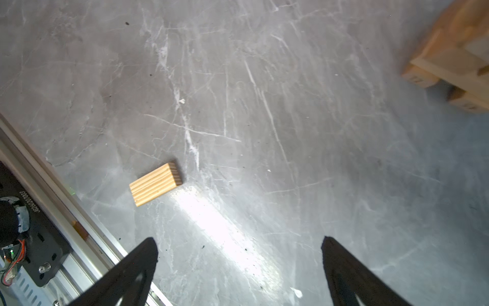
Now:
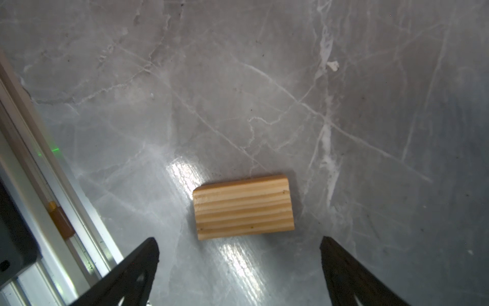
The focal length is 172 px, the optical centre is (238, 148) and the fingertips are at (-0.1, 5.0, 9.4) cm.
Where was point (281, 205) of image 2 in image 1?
[167, 176]
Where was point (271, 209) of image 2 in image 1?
[163, 180]
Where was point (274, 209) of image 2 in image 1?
[165, 179]
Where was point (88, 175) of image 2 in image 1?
[85, 195]
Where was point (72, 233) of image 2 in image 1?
[87, 235]
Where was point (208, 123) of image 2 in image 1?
[134, 148]
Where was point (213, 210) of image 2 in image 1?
[138, 190]
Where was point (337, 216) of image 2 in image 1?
[204, 174]
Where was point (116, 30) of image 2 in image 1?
[84, 118]
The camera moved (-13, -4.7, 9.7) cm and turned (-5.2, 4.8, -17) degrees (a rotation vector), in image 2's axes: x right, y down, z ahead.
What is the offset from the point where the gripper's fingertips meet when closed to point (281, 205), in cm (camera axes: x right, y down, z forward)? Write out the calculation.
Match in image 1: (167, 176)
Lens distortion: small
Without the rotation = (167, 176) rotated by (5.2, -4.8, 17) degrees = (147, 136)
Parallax in x = 147 - 281 = -134 px
Pixels from centre = 147 - 238 = -91 px
Depth = (focal length * move right - pixels from centre * move ahead) / parallax = (172 * (-13) - (-91) * 9.7) / (-134) = (-2236 - (-882.7)) / (-134) = -1353.3 / (-134) = 10.1 cm
Right of the camera = (x - centre x) * depth / focal length = (281 - 238) * 10.1 / 172 = 2.5 cm
Down from the camera = (y - centre y) * depth / focal length = (205 - 148) * 10.1 / 172 = 3.3 cm
Offset = (right, down, depth) - fingertips = (2.5, 3.3, 10.1) - (-0.1, 5.0, 9.4) = (2.6, -1.7, 0.7) cm
Between the fingers? maybe
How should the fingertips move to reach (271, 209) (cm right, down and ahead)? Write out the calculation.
Match in image 1: (163, 180)
Lens distortion: small
Without the rotation = (163, 180) rotated by (5.2, -4.8, 17) degrees = (142, 139)
Parallax in x = 142 - 271 = -129 px
Pixels from centre = 142 - 238 = -96 px
Depth = (focal length * move right - pixels from centre * move ahead) / parallax = (172 * (-13) - (-96) * 9.7) / (-129) = (-2236 - (-931.2)) / (-129) = -1304.8 / (-129) = 10.1 cm
Right of the camera ≈ 1.9 cm
Down from the camera ≈ 3.4 cm
Offset = (right, down, depth) - fingertips = (1.9, 3.4, 10.1) - (-0.1, 5.0, 9.4) = (2.0, -1.6, 0.7) cm
Between the fingers? maybe
